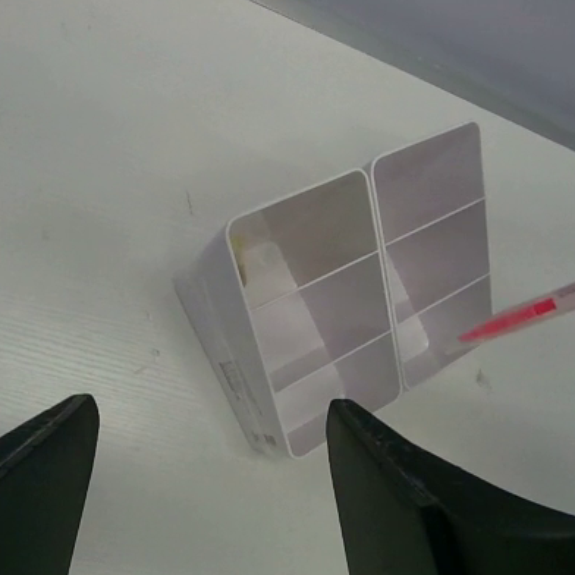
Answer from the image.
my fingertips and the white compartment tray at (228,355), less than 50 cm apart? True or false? True.
